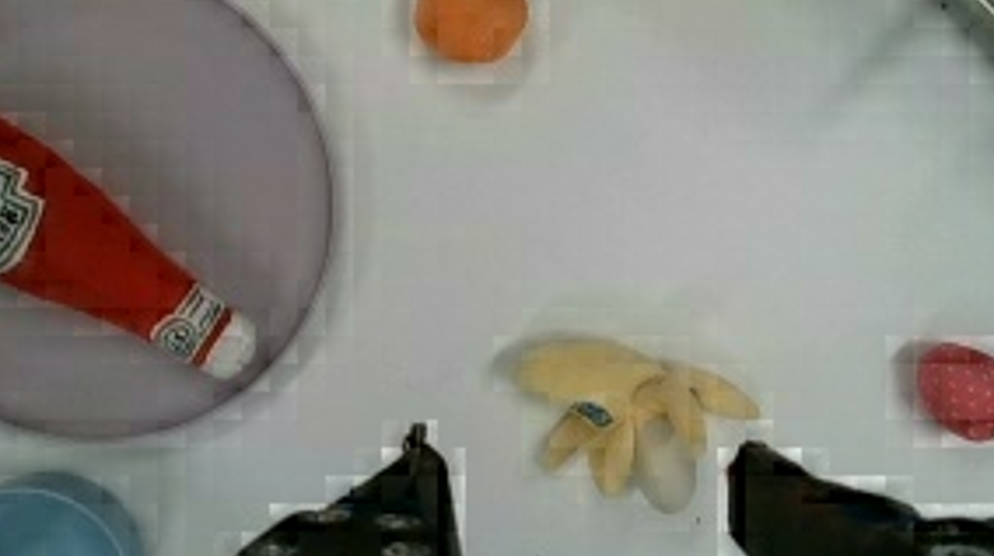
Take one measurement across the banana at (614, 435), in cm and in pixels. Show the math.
Physical size ≈ 7.5 cm
Opposite edges: (598, 488), (639, 354)
Apparent size = sqrt((639 - 598)^2 + (488 - 354)^2) = 140 px
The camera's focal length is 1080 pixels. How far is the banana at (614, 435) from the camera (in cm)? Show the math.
Depth = focal length * physical size / apparent size = 1080 * 7.5 / 140 = 57.9 cm
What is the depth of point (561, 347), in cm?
58.0
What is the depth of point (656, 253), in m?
0.58
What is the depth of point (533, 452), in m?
0.58
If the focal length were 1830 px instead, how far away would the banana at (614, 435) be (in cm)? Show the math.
Depth = focal length * physical size / apparent size = 1830 * 7.5 / 140 = 98.0 cm
